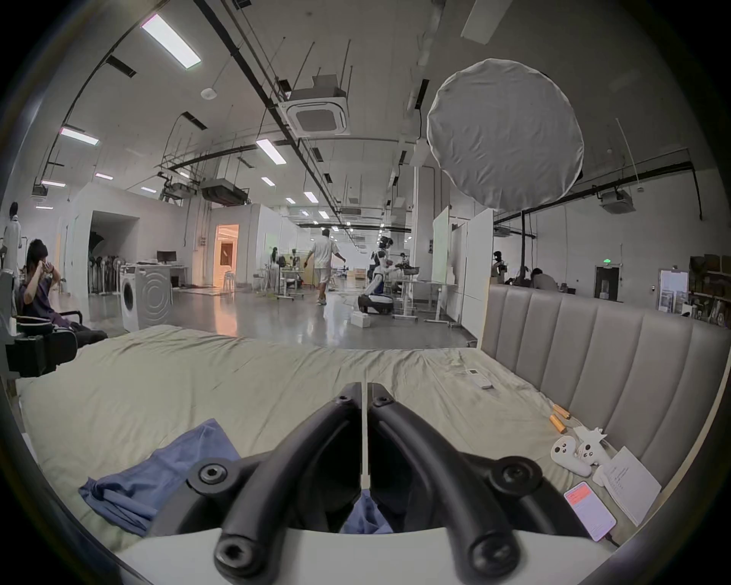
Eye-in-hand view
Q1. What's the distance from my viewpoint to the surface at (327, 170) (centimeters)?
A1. 710.2 centimeters

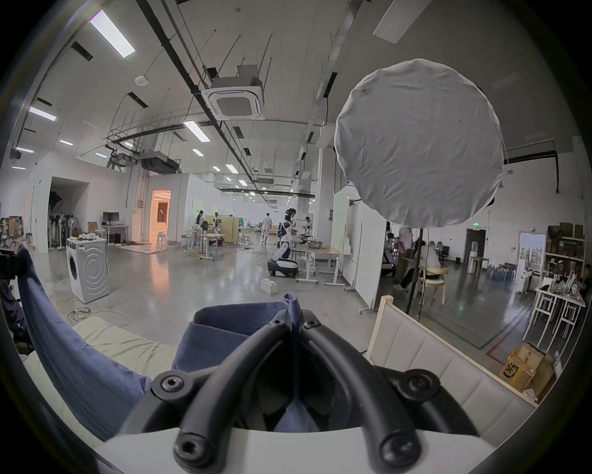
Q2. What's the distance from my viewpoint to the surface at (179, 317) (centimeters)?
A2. 174.3 centimeters

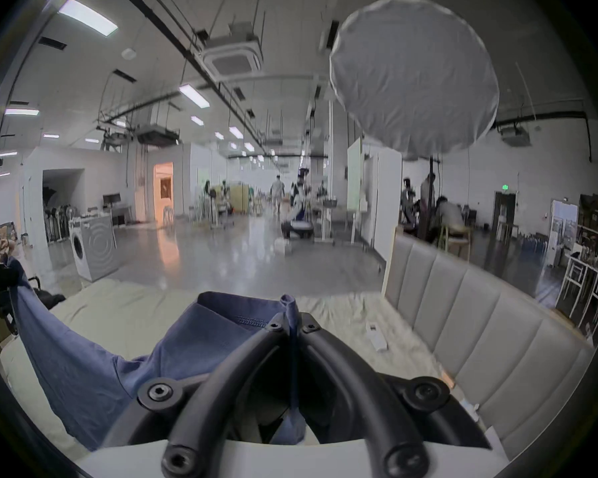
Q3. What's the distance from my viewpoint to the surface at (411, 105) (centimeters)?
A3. 63.4 centimeters

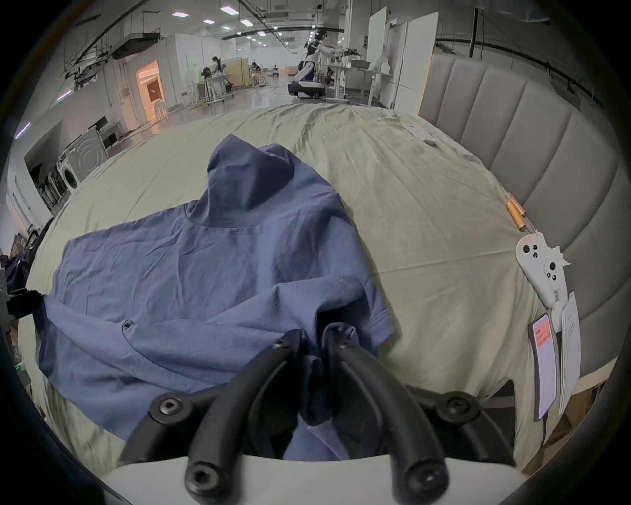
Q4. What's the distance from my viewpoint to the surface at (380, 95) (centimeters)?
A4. 189.9 centimeters

